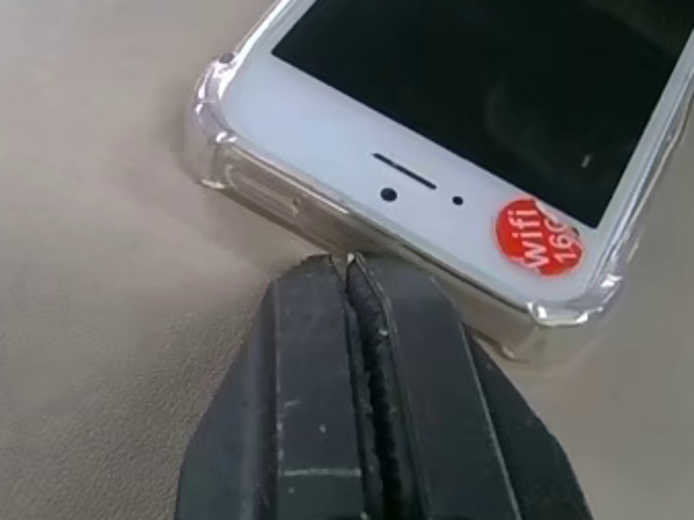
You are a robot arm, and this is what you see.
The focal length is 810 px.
distance from camera to the round red sticker seen at <543, 238> ... 103 mm
closer to camera (pixel <582, 41> vs pixel <21, 478>) ... Pixel <21, 478>
pixel <422, 277> observed depth ... 94 mm
pixel <238, 56> camera range ... 107 mm
